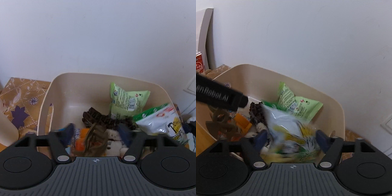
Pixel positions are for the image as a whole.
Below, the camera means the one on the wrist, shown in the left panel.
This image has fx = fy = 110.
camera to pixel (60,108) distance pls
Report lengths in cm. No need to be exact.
Approximately 26 cm
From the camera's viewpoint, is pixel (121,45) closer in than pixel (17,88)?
Yes
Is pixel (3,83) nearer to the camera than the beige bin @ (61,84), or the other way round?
The beige bin @ (61,84)
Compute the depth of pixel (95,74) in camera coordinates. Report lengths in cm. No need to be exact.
Approximately 22 cm
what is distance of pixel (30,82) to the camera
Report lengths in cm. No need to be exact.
Approximately 33 cm
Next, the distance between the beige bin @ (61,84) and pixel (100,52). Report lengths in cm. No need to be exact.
Approximately 12 cm
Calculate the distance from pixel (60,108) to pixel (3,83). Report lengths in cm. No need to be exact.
Approximately 31 cm
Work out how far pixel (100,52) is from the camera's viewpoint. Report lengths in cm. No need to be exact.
Approximately 25 cm
